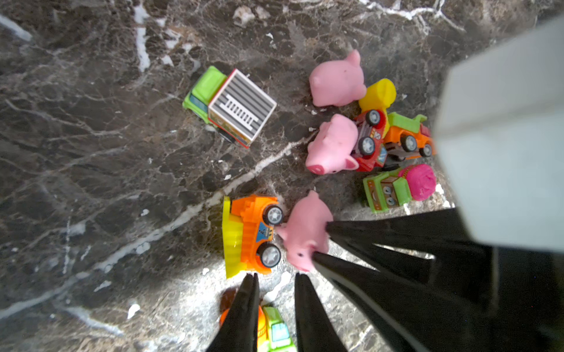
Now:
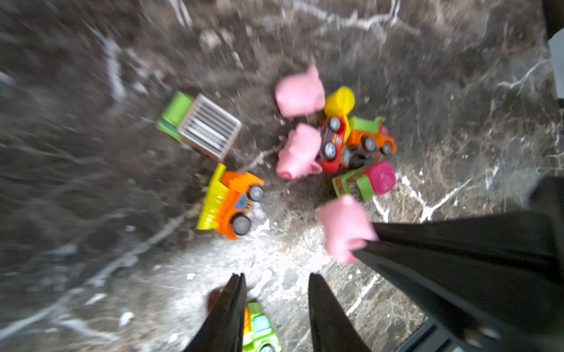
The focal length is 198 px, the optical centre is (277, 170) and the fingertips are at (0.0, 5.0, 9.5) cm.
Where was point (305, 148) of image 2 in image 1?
[341, 140]
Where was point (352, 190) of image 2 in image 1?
[386, 193]
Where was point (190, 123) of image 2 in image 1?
[222, 99]
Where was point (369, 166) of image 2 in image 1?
[407, 168]
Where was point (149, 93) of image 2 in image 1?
[176, 67]
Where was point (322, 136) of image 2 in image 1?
[358, 130]
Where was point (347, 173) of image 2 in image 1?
[381, 174]
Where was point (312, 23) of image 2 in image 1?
[352, 9]
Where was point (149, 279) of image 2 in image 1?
[161, 270]
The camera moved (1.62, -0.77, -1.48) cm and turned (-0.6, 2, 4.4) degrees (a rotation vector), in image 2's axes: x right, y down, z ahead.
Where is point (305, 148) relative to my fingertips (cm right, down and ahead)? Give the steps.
In image 1: (341, 140)
Lens distortion: small
Corrected for the turn = (341, 140) rotated by (0.6, -2, -4.4) degrees = (331, 134)
Shift in x = 331 - 305 = 26 px
Pixels from centre = 331 - 277 = 54 px
Depth = (focal length * move right - pixels from centre * move ahead) / shift = (198 * 1.62 - 54 * (-1.48)) / 26 = (320.76 - (-79.92)) / 26 = 400.68 / 26 = 15.4 cm
Right of the camera = (x - centre x) * depth / focal length = (305 - 277) * 15.4 / 198 = 2.2 cm
Down from the camera = (y - centre y) * depth / focal length = (148 - 170) * 15.4 / 198 = -1.7 cm
From the fingertips = (right, down, depth) - fingertips = (2.2, -1.7, 15.4) - (0.0, 5.0, 9.5) = (2.2, -6.7, 5.9) cm
Is that point where the fingertips would close? no
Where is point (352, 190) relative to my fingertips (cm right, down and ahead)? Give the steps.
In image 1: (386, 193)
Lens distortion: small
Corrected for the turn = (386, 193) rotated by (0.6, -2, -4.4) degrees = (378, 182)
Shift in x = 378 - 352 = 26 px
Pixels from centre = 378 - 277 = 101 px
Depth = (focal length * move right - pixels from centre * move ahead) / shift = (198 * 1.62 - 101 * (-1.48)) / 26 = (320.76 - (-149.48)) / 26 = 470.24 / 26 = 18.1 cm
Right of the camera = (x - centre x) * depth / focal length = (352 - 277) * 18.1 / 198 = 6.9 cm
Down from the camera = (y - centre y) * depth / focal length = (190 - 170) * 18.1 / 198 = 1.8 cm
From the fingertips = (right, down, depth) - fingertips = (6.9, 1.8, 18.1) - (0.0, 5.0, 9.5) = (6.9, -3.2, 8.6) cm
Is that point where the fingertips would close? no
